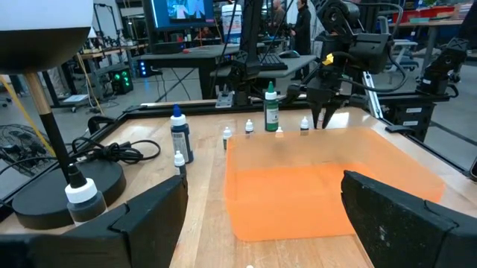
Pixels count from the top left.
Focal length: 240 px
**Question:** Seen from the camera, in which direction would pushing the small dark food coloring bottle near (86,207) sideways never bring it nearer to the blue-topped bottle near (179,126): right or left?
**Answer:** left

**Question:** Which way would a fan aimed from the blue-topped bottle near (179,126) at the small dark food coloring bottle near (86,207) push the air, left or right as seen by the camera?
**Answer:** left

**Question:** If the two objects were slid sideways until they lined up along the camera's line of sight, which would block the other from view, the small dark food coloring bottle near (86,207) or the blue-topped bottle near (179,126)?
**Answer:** the small dark food coloring bottle

